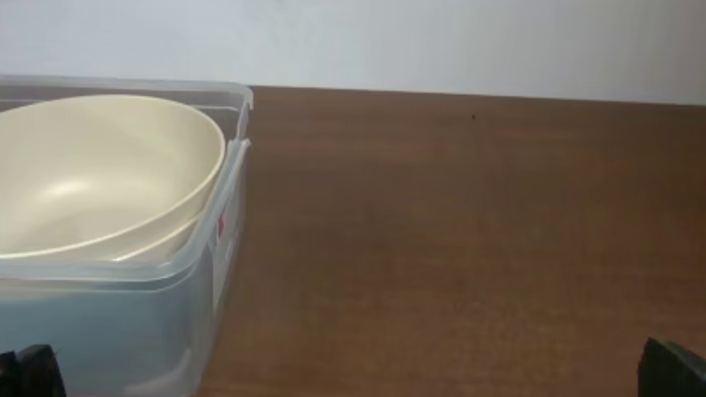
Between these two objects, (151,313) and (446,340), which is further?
(446,340)

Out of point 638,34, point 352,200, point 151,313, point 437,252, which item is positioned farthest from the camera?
point 638,34

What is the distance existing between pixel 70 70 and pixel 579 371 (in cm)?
58.9

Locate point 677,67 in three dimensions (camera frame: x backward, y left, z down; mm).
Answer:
(-605, -346, -140)

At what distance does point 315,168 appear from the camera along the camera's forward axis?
1.563 feet

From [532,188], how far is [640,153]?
0.14 meters

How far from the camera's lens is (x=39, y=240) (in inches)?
13.27

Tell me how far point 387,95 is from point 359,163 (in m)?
0.15

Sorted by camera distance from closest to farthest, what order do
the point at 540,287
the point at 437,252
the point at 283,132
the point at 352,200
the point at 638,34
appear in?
the point at 540,287 → the point at 437,252 → the point at 352,200 → the point at 283,132 → the point at 638,34

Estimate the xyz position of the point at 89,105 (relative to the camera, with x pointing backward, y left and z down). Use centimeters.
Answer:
(-36.0, 17.1, -6.0)

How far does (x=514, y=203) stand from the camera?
1.468ft

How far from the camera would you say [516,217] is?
1.416ft

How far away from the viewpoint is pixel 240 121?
324 mm

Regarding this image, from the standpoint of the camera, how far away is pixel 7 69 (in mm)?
623

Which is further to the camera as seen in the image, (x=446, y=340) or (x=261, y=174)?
(x=261, y=174)

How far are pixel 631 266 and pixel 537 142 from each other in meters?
0.18

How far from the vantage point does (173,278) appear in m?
0.23

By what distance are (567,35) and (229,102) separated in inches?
15.69

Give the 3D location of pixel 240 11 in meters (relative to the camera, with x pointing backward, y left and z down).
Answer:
(-0.584, 0.119, -0.197)

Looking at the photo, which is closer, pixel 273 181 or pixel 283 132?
pixel 273 181

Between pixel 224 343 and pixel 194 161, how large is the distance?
108 millimetres

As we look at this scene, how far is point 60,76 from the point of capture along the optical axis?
62.6 cm

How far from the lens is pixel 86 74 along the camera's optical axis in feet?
2.05
